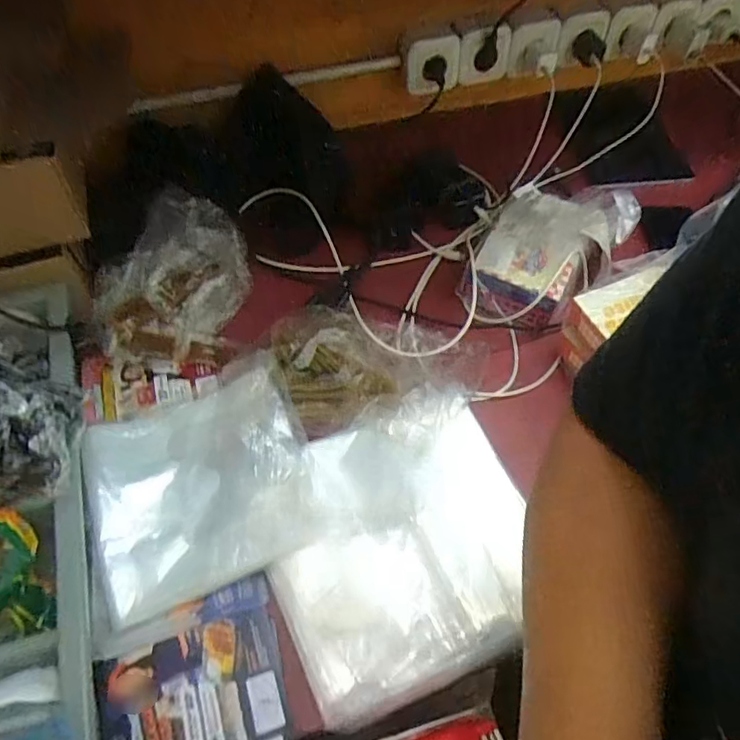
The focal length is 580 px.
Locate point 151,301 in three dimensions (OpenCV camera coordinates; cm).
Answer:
(-24.8, -7.7, 66.3)

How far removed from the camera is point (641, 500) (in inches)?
11.76

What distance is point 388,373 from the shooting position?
0.641m

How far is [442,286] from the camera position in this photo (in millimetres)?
740

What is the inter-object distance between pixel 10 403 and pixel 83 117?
317 mm

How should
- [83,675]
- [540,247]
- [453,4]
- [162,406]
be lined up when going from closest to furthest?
[83,675] → [162,406] → [540,247] → [453,4]

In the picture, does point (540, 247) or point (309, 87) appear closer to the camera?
point (540, 247)

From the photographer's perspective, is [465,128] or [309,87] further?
[465,128]

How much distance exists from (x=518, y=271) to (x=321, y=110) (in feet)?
1.333

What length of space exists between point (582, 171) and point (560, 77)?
164mm

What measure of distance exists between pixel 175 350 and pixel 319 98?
1.466 feet

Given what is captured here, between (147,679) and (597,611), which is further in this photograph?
(147,679)

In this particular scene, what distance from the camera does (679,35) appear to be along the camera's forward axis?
2.972 feet

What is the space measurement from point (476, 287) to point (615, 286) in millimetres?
153

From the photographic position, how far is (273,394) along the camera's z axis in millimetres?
598

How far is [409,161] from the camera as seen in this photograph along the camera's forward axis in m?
1.035

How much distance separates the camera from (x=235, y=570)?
527 millimetres

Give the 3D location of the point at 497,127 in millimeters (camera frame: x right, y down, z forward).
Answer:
(230, -439, 1056)

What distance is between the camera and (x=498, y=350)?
0.695m

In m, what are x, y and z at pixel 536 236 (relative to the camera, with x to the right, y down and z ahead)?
(0.198, -0.159, 0.693)

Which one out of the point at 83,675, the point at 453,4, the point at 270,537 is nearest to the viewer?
the point at 83,675

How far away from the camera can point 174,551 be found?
54.3 cm

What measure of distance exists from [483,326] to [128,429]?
0.407 m
